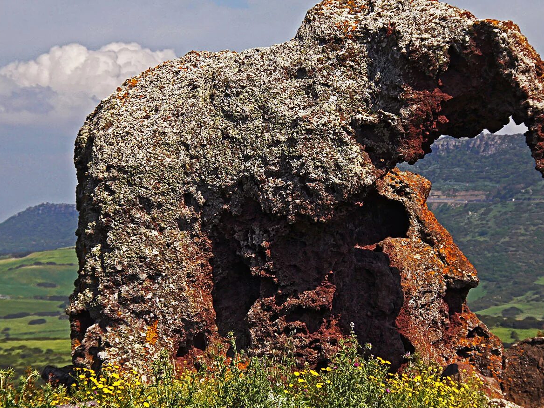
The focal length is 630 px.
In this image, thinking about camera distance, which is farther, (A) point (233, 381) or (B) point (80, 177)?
(B) point (80, 177)

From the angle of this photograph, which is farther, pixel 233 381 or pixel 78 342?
pixel 78 342

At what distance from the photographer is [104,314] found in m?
13.7

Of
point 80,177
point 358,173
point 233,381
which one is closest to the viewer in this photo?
point 233,381

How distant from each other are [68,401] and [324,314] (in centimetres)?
567

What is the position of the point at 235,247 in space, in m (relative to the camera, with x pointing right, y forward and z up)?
(-0.82, 14.31, -0.99)

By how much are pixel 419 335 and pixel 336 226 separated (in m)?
3.59

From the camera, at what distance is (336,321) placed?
14327mm

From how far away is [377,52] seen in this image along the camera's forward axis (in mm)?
13772

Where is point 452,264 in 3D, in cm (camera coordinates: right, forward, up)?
(468, 1611, -156)

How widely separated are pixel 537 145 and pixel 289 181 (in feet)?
17.6

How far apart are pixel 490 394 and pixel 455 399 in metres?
2.56

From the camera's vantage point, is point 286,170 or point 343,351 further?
point 286,170

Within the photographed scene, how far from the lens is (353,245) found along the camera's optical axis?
15202 millimetres

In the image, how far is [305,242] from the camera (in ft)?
45.7

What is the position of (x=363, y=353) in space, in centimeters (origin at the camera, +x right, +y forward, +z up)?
(178, 1219, -290)

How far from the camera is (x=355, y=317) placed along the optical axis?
14610 mm

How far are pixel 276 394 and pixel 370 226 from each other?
7.78m

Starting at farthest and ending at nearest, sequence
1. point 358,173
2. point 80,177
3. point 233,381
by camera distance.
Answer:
point 80,177 > point 358,173 > point 233,381

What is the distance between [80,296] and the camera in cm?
1418

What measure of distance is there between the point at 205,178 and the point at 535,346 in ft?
28.5

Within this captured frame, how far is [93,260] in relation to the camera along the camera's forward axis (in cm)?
1406

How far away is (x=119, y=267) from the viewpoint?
13723 mm
